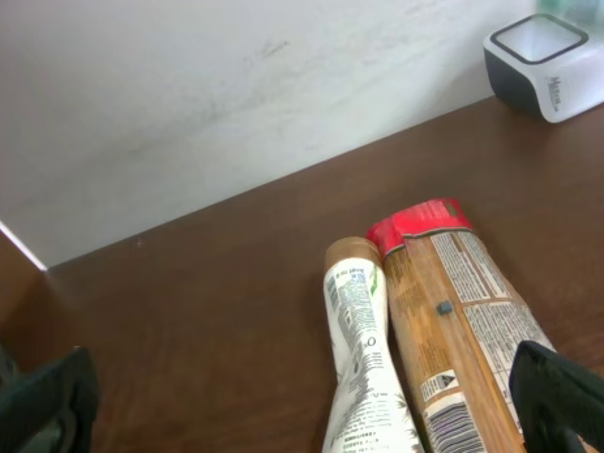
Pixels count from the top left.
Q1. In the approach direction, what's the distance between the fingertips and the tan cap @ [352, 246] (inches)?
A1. That'd be 8.5 in.

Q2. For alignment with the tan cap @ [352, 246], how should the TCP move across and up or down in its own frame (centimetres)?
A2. Move the gripper 3.5 cm to the right and 9.1 cm down.

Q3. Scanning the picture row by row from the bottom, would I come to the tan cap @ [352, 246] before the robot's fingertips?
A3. No.

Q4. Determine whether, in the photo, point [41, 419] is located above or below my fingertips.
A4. In the photo, point [41, 419] is below the fingertips.

